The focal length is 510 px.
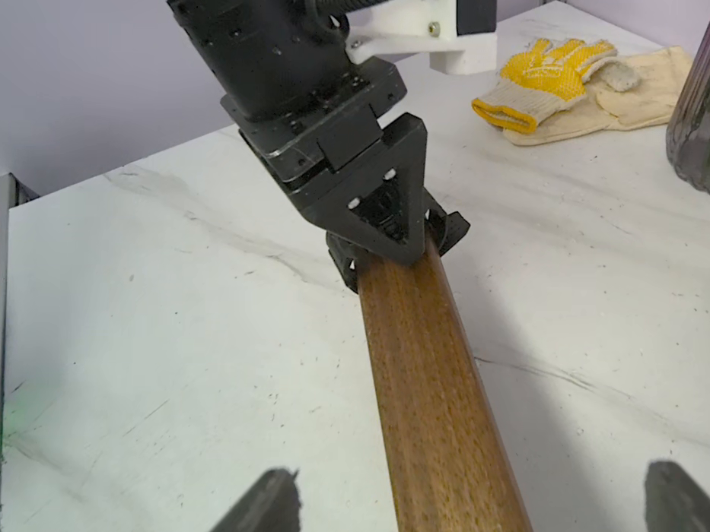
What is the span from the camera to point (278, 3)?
0.20 meters

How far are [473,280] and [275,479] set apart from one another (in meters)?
0.31

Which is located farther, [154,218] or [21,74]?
[21,74]

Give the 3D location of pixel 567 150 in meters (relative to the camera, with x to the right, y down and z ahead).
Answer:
(0.206, -0.104, 0.458)

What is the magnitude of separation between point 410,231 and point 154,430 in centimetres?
21.1

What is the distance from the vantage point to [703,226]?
14.31 inches

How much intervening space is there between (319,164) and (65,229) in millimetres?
391

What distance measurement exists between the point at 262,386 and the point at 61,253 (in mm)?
249

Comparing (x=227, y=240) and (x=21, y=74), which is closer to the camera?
(x=227, y=240)

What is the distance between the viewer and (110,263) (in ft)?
1.59

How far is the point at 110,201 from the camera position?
1.792 ft

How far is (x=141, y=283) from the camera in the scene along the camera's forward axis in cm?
46.0

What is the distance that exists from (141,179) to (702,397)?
523 mm

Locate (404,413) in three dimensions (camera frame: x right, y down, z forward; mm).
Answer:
(24, 58, 230)

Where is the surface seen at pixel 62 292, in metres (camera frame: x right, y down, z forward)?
(-0.223, 0.015, 0.473)

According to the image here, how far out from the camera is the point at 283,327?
0.40 metres

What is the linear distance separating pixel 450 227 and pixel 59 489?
268 millimetres

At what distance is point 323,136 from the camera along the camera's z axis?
209 mm

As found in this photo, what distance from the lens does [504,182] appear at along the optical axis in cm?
44.7

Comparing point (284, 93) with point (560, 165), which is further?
point (560, 165)

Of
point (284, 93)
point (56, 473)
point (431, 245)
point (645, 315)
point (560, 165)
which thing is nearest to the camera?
point (284, 93)

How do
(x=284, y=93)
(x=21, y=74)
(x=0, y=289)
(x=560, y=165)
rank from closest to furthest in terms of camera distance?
(x=284, y=93), (x=560, y=165), (x=0, y=289), (x=21, y=74)

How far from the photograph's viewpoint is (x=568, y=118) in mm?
473
